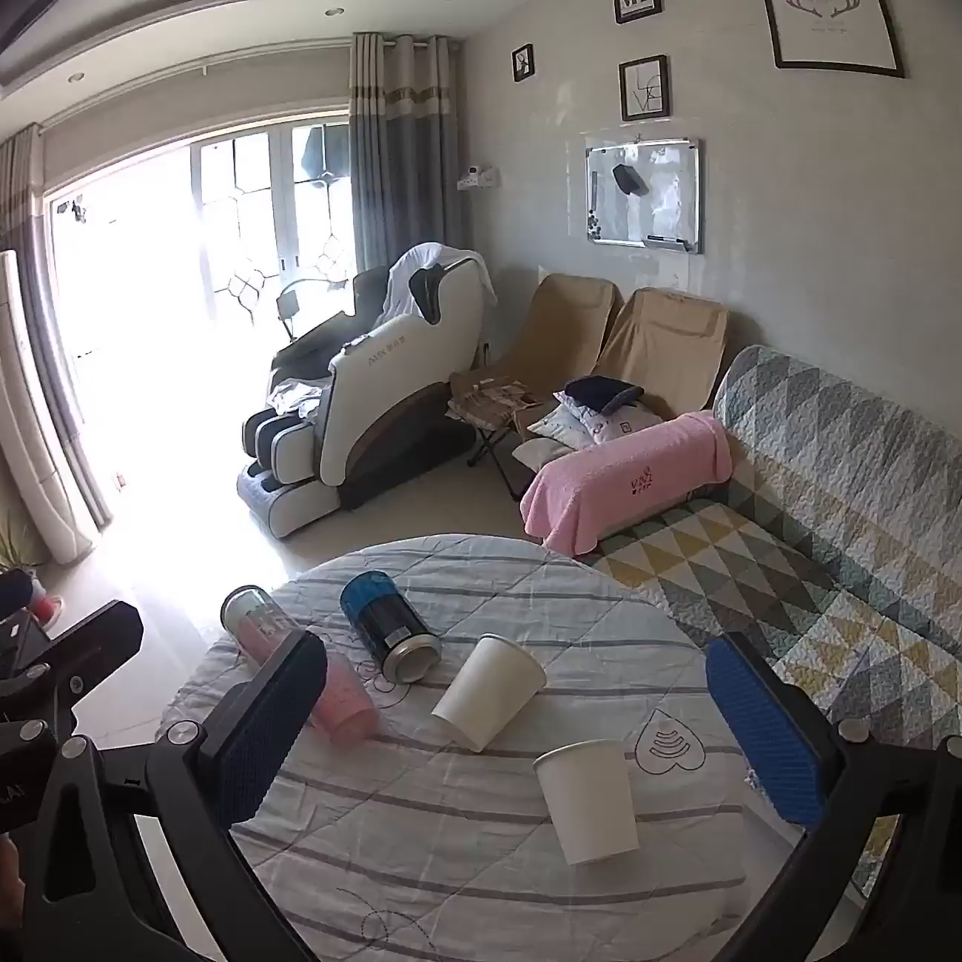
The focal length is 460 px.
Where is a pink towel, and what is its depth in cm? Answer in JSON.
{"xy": [618, 481], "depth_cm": 105.5}
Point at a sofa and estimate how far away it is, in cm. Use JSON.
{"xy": [855, 577], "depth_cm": 92.8}
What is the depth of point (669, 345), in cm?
147.9
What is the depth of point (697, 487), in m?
1.237
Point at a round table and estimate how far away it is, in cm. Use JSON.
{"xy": [448, 873], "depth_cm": 26.1}
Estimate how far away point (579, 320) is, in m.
1.867
